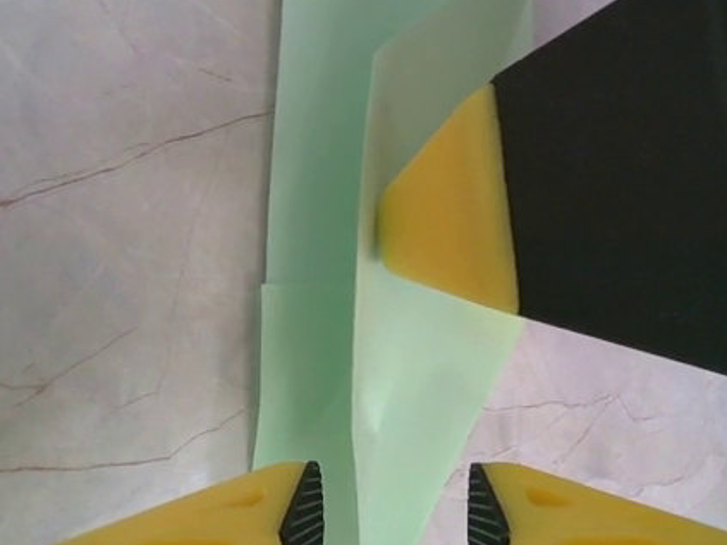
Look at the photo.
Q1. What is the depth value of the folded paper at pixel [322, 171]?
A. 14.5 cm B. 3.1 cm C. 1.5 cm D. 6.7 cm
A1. A. 14.5 cm

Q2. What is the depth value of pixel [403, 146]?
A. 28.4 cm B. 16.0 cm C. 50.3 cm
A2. B. 16.0 cm

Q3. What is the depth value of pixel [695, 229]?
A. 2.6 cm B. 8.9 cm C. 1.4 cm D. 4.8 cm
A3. B. 8.9 cm

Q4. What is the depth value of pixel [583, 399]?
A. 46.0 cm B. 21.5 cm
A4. B. 21.5 cm

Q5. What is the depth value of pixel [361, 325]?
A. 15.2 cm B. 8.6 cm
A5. A. 15.2 cm

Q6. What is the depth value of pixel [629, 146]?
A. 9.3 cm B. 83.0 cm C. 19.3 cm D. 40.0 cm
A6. A. 9.3 cm

